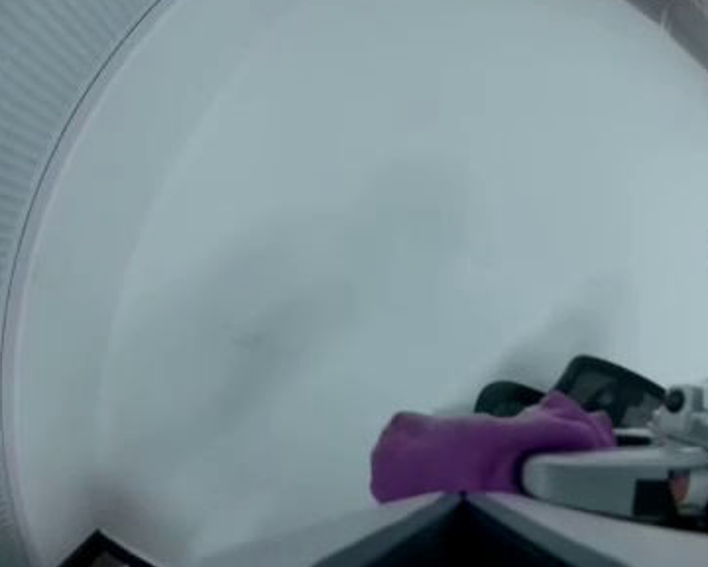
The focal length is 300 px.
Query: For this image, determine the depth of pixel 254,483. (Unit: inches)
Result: 25.7 in
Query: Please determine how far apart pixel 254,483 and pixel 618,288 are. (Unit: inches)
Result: 45.2 in
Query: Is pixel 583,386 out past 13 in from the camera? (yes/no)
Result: Yes
